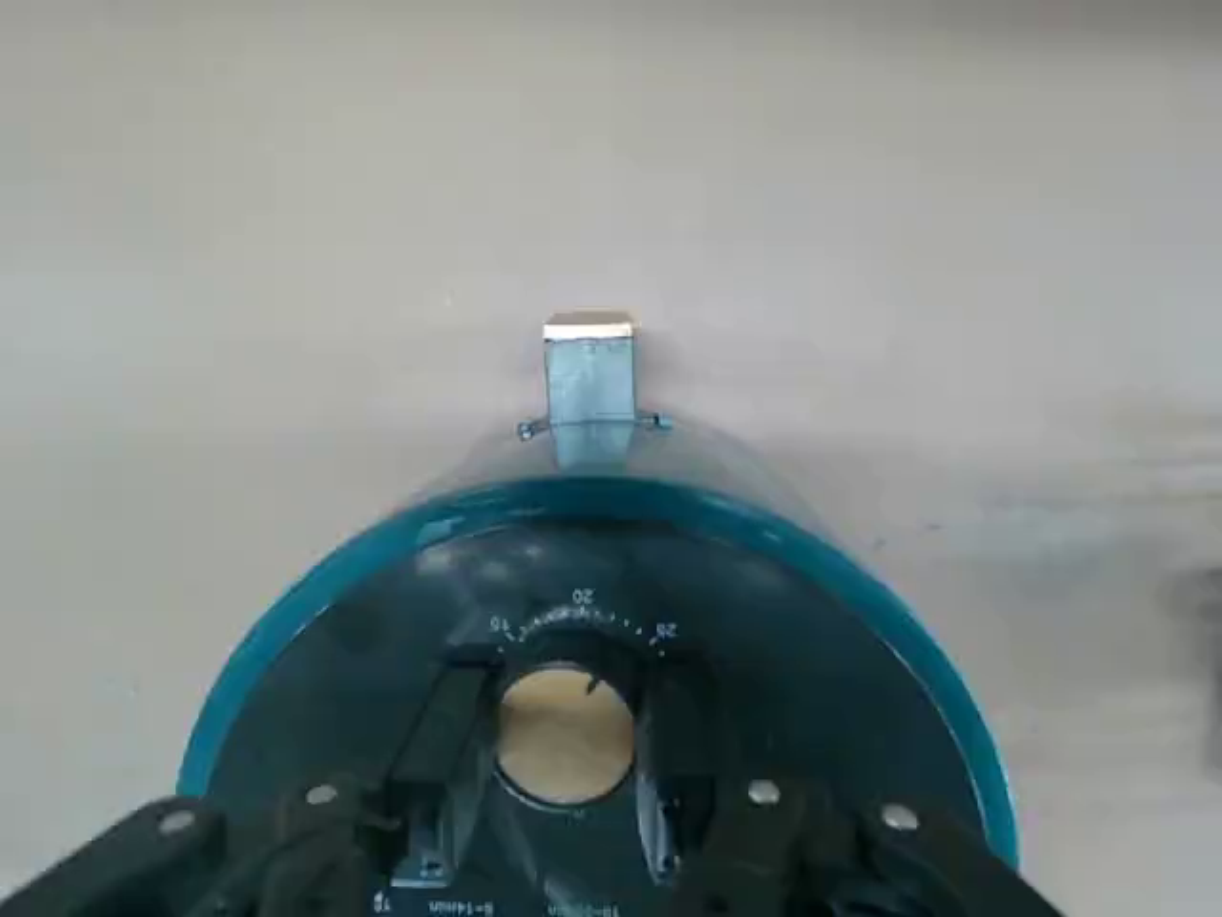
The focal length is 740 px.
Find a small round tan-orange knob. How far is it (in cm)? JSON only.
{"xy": [568, 730], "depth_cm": 15.2}
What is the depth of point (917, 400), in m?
0.42
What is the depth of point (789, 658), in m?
0.17
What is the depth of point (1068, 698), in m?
0.43
